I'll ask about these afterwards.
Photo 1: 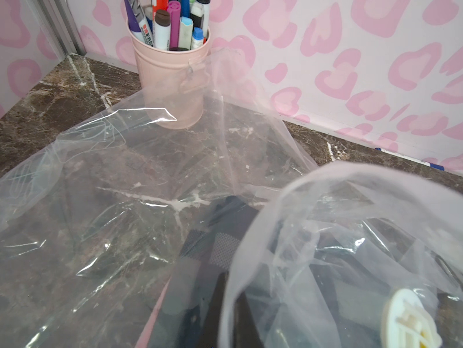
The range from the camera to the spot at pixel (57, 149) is 251 mm.
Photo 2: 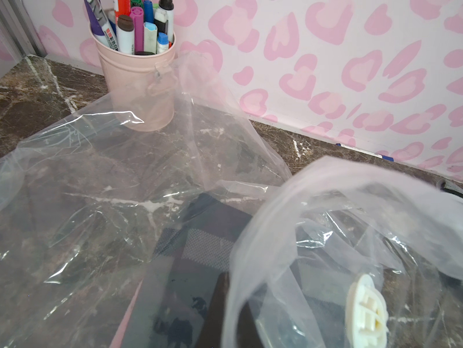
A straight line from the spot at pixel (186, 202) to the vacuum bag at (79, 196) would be 129 mm long.
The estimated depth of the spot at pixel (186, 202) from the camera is 267 mm.
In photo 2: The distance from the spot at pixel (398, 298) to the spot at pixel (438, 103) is 337 mm.
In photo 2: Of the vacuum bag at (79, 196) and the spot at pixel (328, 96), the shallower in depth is the vacuum bag at (79, 196).
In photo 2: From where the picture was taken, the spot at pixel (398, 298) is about 284 mm away.
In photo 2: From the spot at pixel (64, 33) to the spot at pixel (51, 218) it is 306 mm.
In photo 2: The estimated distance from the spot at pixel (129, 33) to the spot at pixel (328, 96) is 345 mm.
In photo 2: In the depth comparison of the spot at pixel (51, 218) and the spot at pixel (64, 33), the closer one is the spot at pixel (51, 218).
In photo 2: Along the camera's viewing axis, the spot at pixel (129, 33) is 195 mm out.
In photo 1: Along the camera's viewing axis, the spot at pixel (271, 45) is 310 mm out.
